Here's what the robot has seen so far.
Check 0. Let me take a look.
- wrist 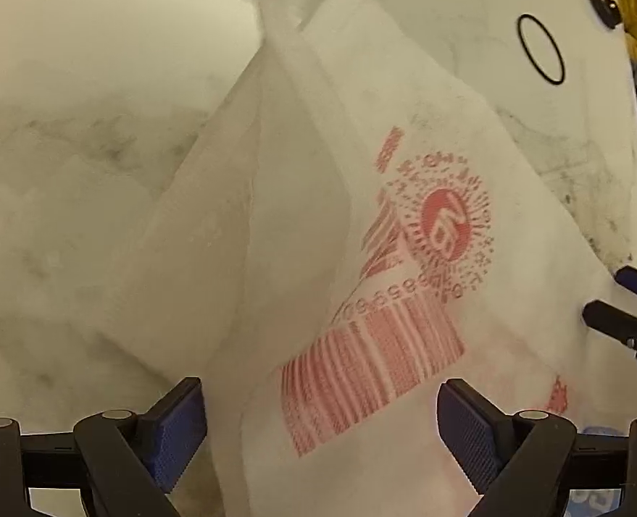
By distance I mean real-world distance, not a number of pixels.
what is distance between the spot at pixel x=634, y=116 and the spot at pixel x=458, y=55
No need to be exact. around 275 millimeters
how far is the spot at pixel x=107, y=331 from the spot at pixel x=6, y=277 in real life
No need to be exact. around 38 millimeters
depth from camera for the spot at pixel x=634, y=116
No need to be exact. around 451 millimeters
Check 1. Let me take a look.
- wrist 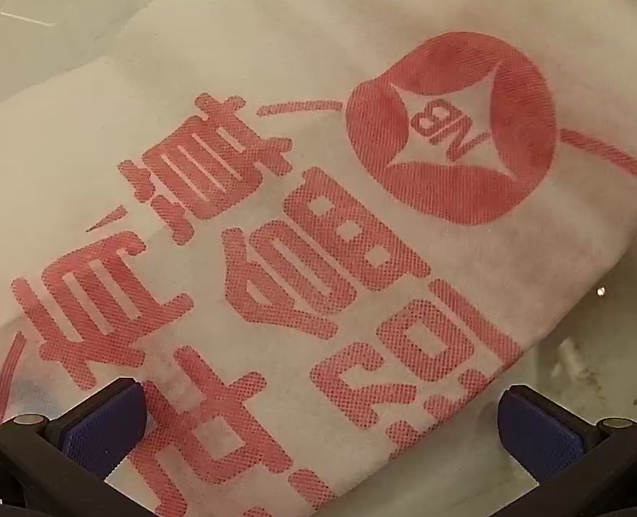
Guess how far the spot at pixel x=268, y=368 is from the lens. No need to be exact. around 154 millimeters
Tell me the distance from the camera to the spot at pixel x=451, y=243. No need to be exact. around 162 millimeters
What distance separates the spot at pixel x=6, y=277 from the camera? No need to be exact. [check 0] around 151 millimeters
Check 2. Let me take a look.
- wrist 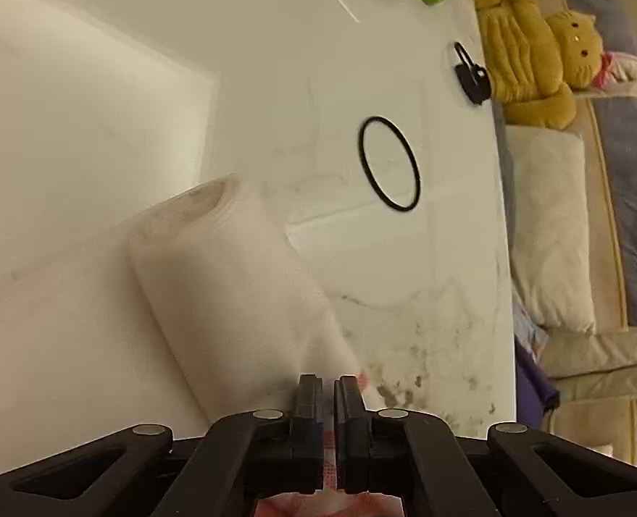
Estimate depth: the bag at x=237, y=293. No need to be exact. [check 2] around 138 millimeters
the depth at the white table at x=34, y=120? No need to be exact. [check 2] around 141 millimeters
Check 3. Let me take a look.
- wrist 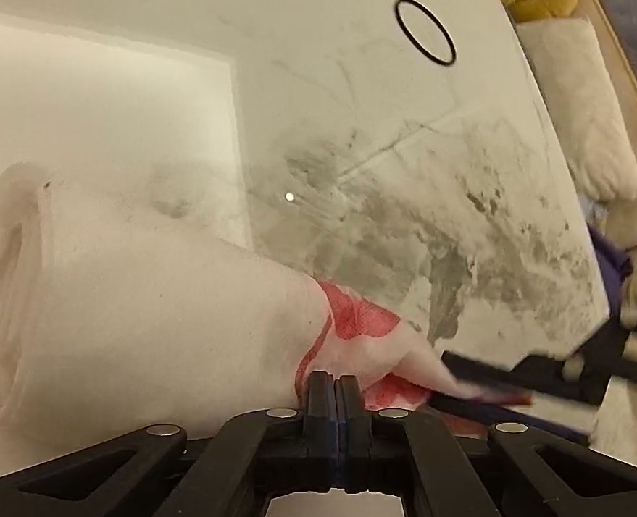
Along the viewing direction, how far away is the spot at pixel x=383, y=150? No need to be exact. around 243 millimeters
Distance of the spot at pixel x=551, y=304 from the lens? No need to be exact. around 312 millimeters
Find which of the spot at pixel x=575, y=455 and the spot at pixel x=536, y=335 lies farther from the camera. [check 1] the spot at pixel x=536, y=335
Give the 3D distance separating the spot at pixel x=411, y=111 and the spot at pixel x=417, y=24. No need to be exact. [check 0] around 58 millimeters
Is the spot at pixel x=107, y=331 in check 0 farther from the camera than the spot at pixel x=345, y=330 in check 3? yes
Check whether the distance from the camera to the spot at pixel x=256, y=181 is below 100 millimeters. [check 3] no
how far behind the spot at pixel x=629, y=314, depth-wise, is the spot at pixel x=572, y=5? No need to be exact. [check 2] around 307 millimeters
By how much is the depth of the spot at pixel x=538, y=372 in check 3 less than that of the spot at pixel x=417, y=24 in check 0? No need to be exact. 115 millimeters
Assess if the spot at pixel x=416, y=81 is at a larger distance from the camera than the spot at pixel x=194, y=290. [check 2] yes
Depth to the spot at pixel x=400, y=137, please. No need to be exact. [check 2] around 309 millimeters
